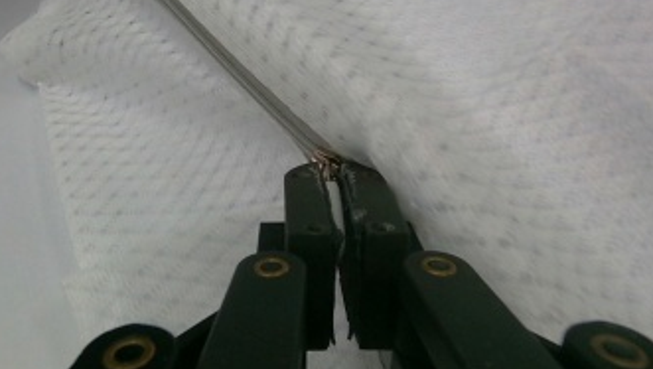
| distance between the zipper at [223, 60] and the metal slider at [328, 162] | 0.050 m |
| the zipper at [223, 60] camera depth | 0.126 m |
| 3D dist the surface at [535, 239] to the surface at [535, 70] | 0.051 m |
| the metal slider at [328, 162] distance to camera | 0.102 m |
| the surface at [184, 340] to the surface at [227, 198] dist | 0.063 m |
